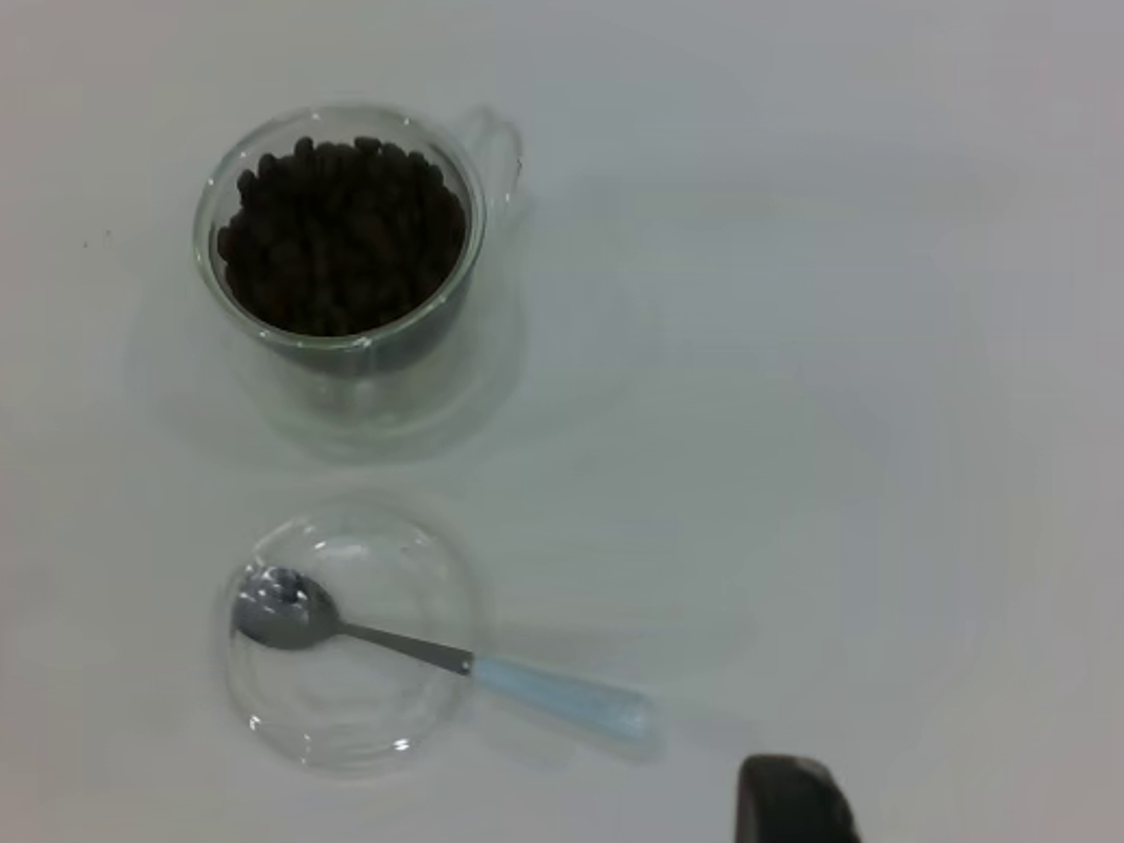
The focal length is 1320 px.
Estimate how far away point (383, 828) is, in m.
0.40
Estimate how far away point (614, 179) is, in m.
0.49
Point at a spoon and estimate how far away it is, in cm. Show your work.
Pixel: (285, 611)
Edges: (235, 596), (651, 706)
Size in the image = sqrt((651 - 235)^2 + (706 - 596)^2) = 430 px
True size: about 13.8 cm
Distance from the camera = focal length * true size / size in the image = 1320 * 13.8 / 430 = 42.4 cm
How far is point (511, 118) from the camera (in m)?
0.51
